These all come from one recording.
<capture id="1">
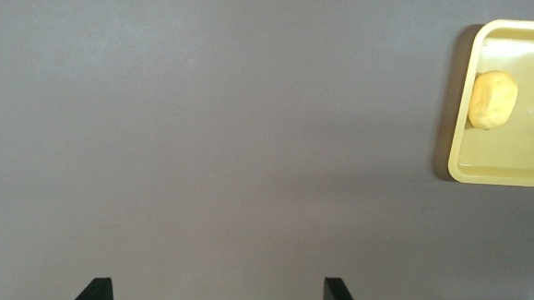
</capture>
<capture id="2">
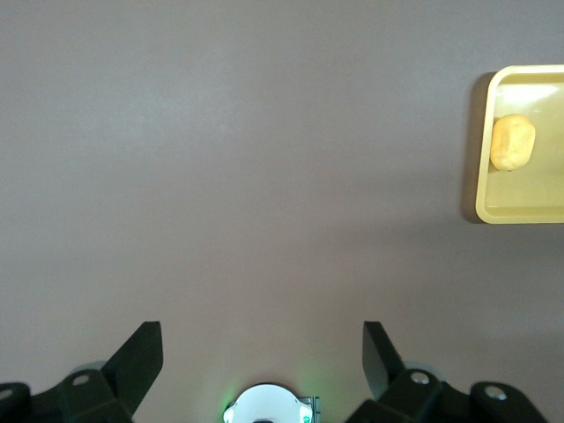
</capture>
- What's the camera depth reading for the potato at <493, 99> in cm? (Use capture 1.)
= 56.5
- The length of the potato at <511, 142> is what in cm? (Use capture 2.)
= 9.3
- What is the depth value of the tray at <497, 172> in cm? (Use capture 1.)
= 63.0
